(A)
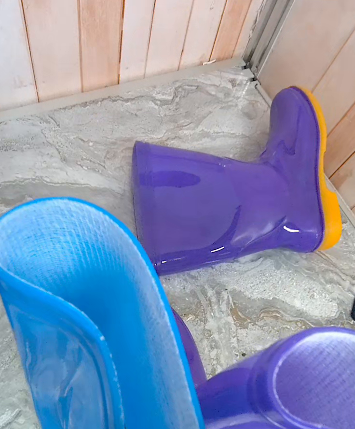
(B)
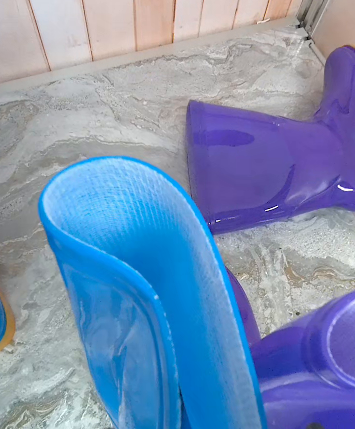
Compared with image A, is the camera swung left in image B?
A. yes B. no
A. yes
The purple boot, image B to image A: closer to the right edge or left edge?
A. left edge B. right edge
A. left edge
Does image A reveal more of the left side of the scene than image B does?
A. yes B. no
B. no
